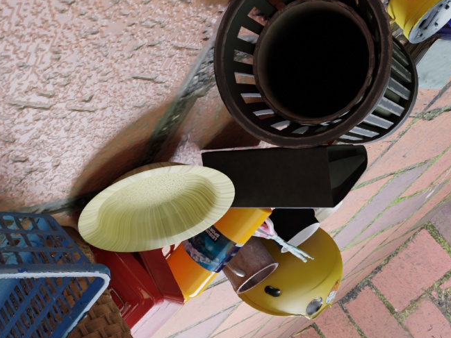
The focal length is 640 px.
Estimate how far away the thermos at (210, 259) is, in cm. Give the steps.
Edges: (268, 208), (184, 301)
Physical size across the view ≈ 19.2 cm
Size in the image = √((268 - 184)² + (301 - 208)²) = 125 px
Distance from the camera = focal length · physical size / size in the image = 640 · 19.2 / 125 = 98.3 cm
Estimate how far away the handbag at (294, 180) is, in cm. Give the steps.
Edges: (202, 164), (367, 157)
Physical size across the view ≈ 22.0 cm
Size in the image = √((367 - 202)² + (164 - 157)²) = 165 px
Distance from the camera = focal length · physical size / size in the image = 640 · 22.0 / 165 = 85.3 cm
